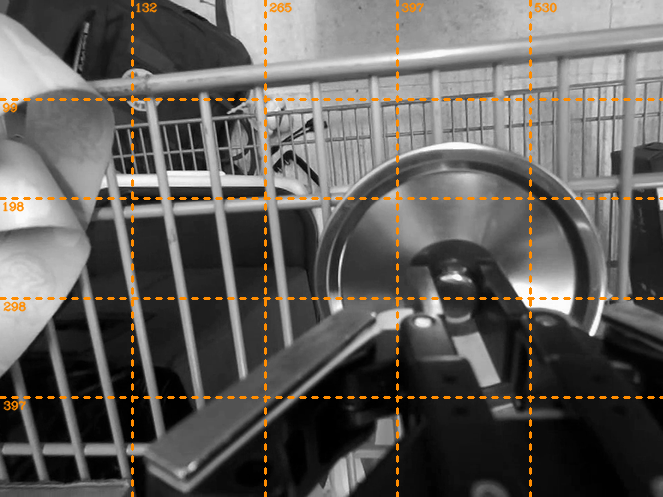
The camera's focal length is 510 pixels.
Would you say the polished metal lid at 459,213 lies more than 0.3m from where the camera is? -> no
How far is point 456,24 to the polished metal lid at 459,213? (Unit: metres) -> 0.719
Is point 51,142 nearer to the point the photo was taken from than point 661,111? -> yes
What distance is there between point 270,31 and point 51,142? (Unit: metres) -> 0.737
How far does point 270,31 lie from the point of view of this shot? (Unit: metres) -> 0.848
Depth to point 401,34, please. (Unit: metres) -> 0.806
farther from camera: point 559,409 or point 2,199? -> point 2,199
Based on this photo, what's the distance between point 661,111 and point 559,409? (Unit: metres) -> 0.778
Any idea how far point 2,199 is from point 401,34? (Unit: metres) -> 0.745
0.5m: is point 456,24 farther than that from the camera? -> yes
